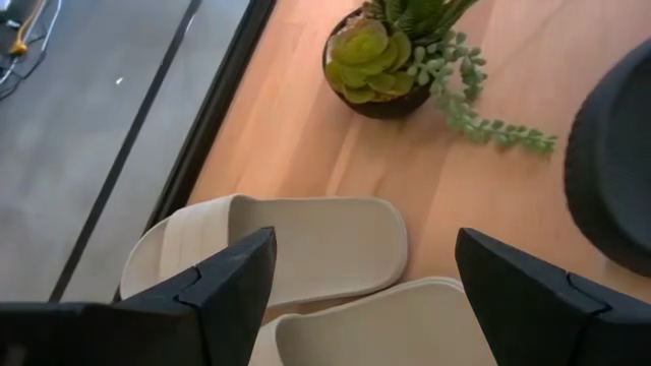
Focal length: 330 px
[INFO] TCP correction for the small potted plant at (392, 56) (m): 0.036 right and 0.063 up
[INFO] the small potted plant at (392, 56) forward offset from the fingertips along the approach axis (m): 0.164
